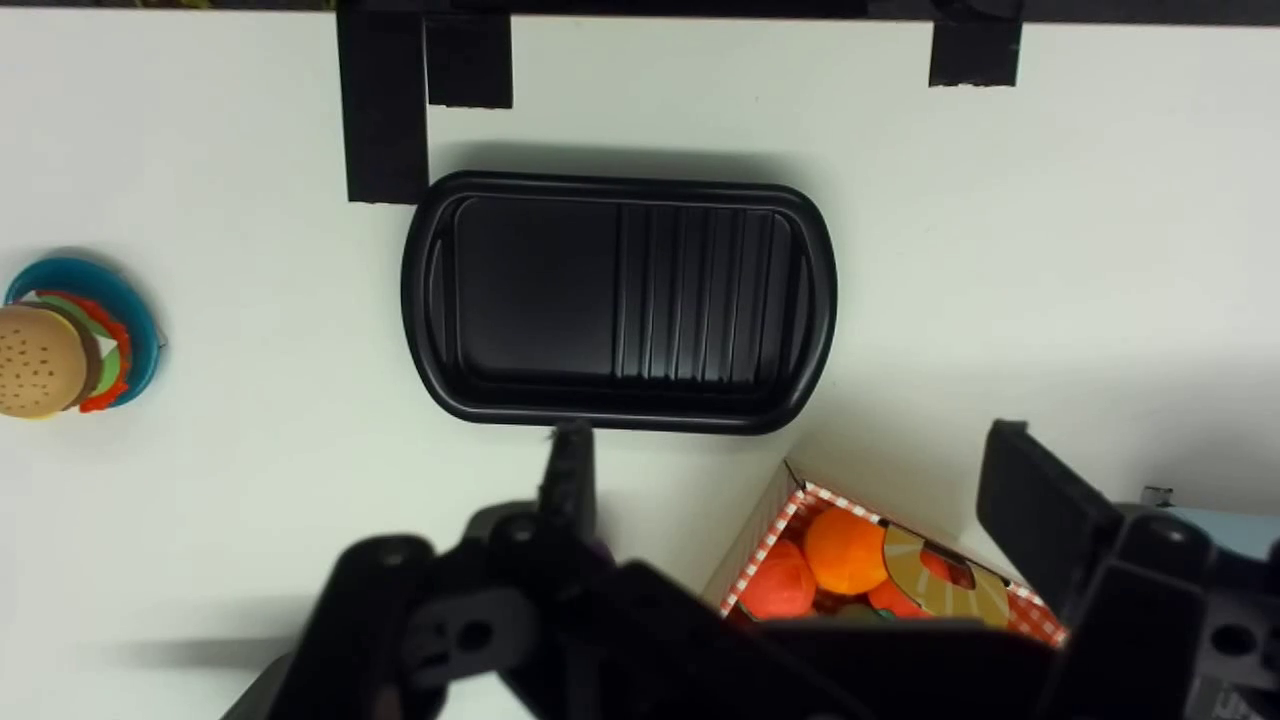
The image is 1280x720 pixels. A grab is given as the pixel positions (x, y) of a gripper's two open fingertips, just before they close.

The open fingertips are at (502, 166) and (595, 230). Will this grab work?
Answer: No

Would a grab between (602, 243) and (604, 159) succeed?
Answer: Yes

